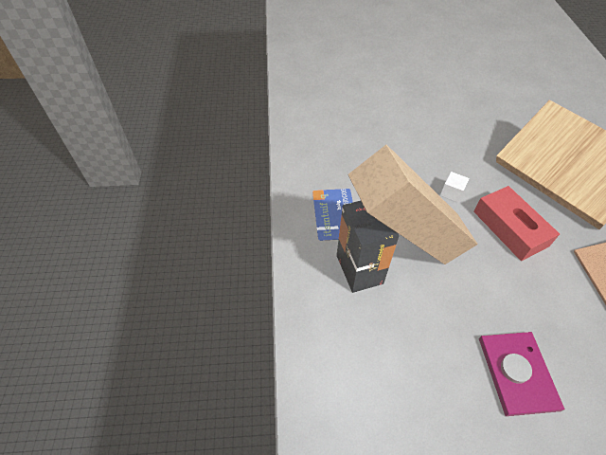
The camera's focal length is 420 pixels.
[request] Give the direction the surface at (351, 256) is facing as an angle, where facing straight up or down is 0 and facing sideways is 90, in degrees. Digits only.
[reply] 90
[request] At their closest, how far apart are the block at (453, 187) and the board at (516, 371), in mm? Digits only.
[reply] 194
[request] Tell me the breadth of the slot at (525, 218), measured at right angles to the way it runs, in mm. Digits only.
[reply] 15
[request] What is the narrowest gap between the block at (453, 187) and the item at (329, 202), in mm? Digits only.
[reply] 124
